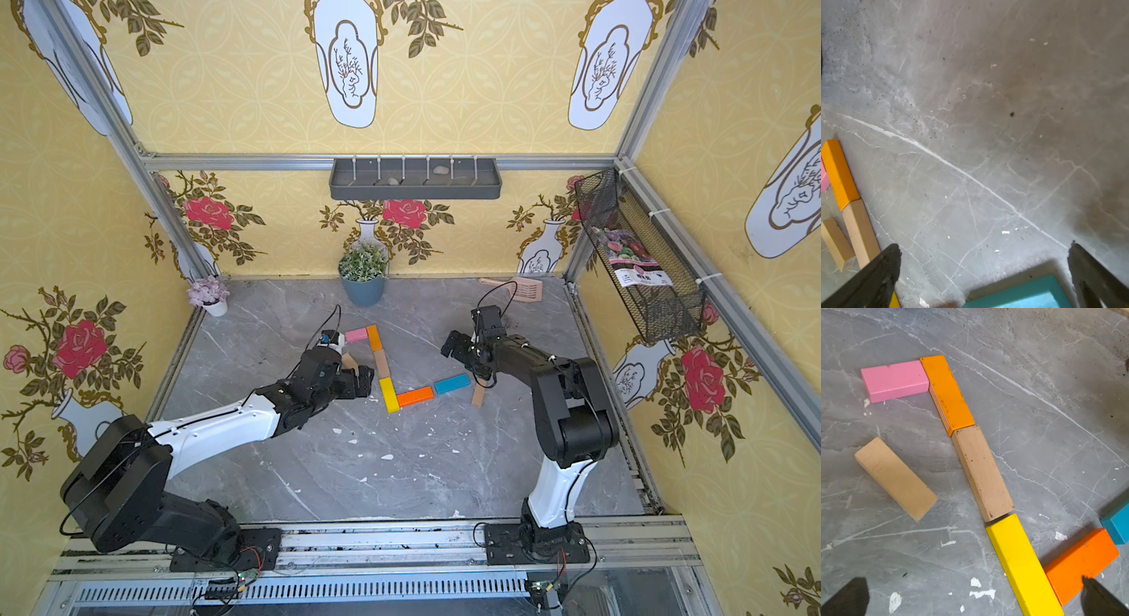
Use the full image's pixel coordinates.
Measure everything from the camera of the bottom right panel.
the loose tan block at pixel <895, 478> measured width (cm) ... 2.6
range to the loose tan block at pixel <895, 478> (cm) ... 18.6
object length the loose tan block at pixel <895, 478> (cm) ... 7.5
